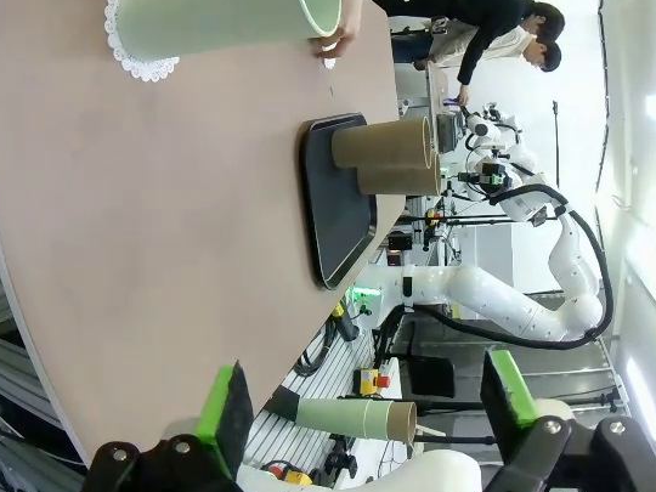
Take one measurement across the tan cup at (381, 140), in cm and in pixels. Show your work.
Real size: about 7.3 cm
Edge pixels: (381, 123), (381, 168)
Size in pixels = 168 - 123 = 45 px
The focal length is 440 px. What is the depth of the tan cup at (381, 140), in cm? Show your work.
Depth = focal length * real size / size in pixels = 440 * 7.3 / 45 = 71.4 cm
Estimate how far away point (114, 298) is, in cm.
28.4
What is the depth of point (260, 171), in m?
0.51
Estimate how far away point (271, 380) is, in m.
0.50
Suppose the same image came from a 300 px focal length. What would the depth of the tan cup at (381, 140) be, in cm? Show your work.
Depth = focal length * real size / size in pixels = 300 * 7.3 / 45 = 48.7 cm
